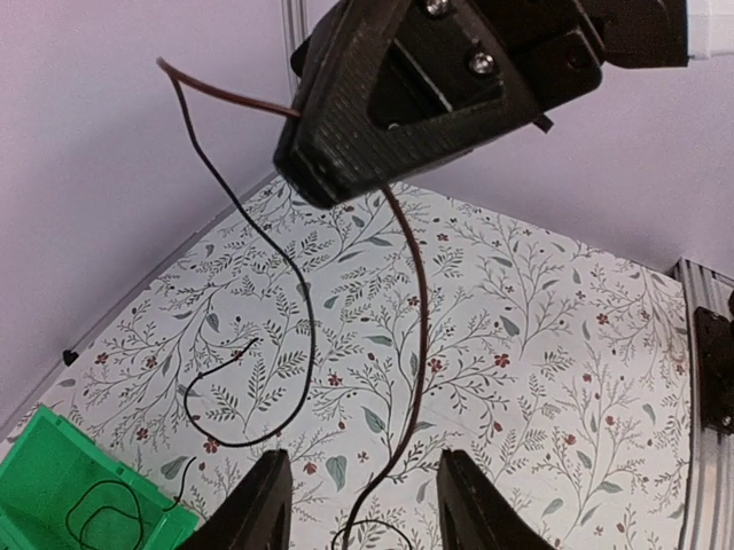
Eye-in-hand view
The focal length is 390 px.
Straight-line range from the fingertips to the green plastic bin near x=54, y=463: 38.6 cm.
